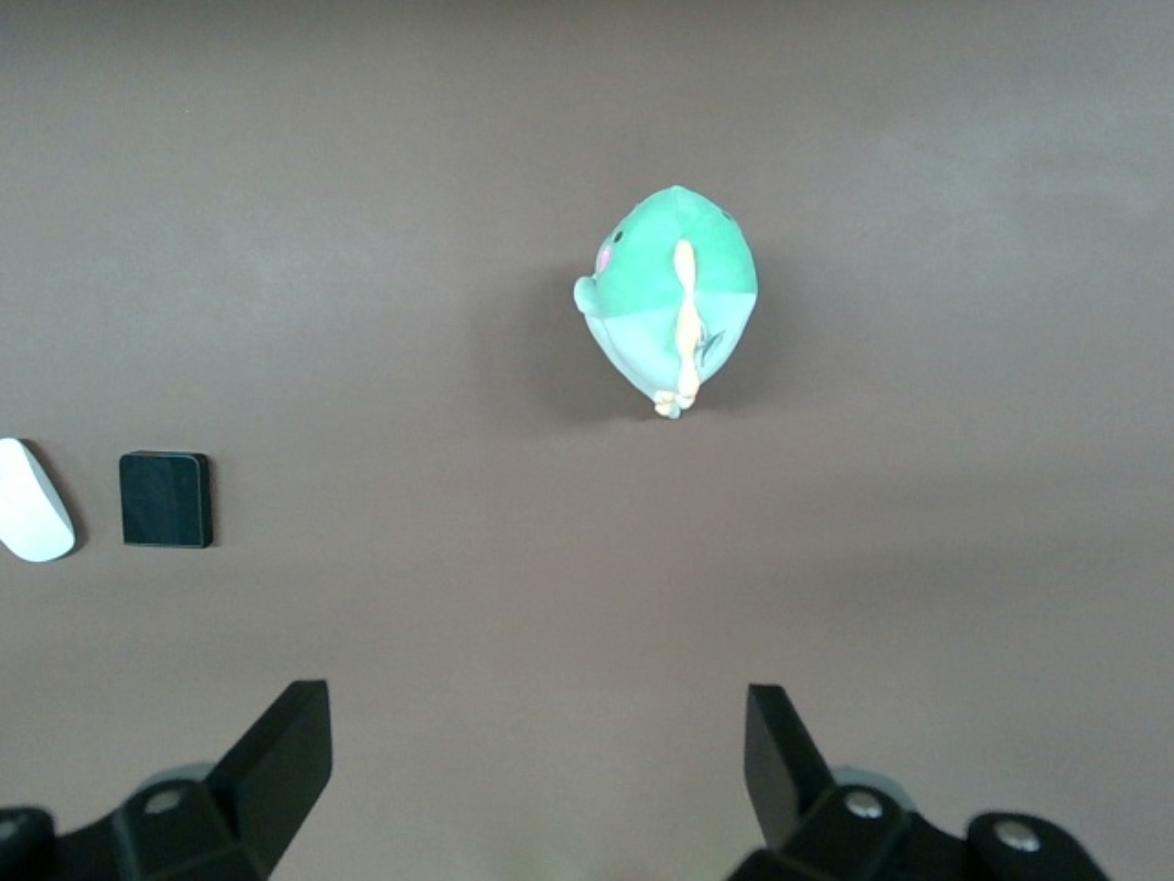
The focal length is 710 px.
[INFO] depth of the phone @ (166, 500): 24 inches
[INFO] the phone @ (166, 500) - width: 3 inches
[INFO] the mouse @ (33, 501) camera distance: 25 inches
